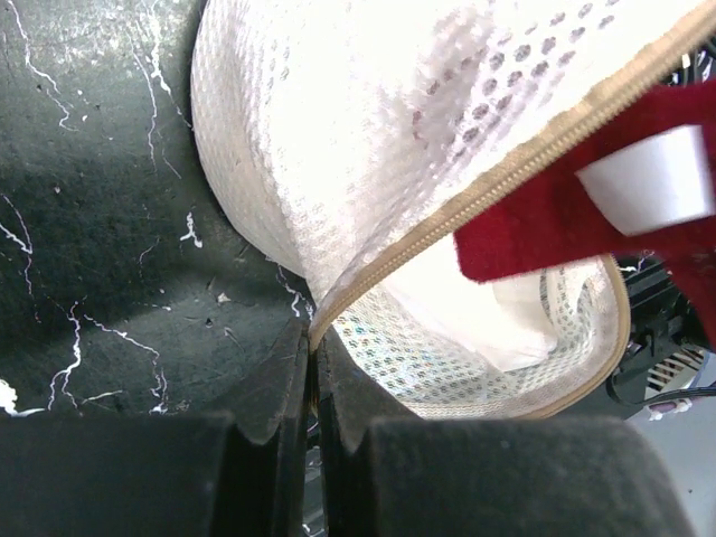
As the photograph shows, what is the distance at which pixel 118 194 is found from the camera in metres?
0.188

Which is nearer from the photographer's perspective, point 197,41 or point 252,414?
point 252,414

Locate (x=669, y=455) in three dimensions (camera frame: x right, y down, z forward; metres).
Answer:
(0.306, 0.185, 0.496)

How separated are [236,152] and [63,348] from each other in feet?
0.373

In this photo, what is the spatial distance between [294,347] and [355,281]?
0.027m

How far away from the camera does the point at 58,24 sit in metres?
0.164

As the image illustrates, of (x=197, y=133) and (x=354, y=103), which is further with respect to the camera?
(x=197, y=133)

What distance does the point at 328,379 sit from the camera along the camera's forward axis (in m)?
0.097

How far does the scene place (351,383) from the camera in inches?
3.75

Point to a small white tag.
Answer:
[651,180]

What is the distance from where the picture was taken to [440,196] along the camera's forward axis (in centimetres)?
9.0

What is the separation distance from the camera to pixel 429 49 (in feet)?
0.330

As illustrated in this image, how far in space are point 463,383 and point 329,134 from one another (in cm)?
11.6

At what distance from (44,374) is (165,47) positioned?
14.2 cm

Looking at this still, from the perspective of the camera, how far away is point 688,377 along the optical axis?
0.451m

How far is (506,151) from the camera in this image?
84 millimetres

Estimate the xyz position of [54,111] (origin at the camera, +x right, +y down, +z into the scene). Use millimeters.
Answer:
(-112, -58, 170)

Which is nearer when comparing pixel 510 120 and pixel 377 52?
pixel 510 120
